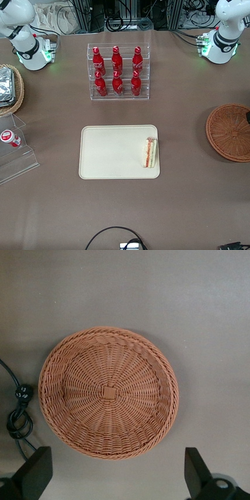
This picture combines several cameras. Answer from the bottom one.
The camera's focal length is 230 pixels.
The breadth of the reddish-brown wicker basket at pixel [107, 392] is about 289 mm.
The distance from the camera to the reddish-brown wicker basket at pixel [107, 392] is 509 mm.
